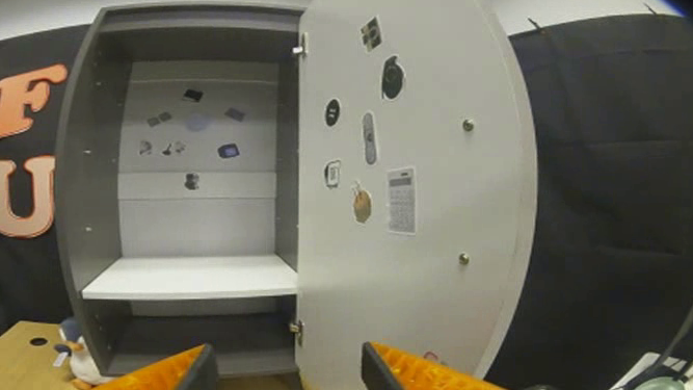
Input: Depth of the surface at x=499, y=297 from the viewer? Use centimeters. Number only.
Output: 16.3
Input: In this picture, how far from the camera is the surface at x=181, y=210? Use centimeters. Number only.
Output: 69.9
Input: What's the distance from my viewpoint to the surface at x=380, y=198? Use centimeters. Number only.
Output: 28.9
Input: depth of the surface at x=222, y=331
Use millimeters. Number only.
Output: 655
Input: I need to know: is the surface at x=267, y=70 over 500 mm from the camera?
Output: yes
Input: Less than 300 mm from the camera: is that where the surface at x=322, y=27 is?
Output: no
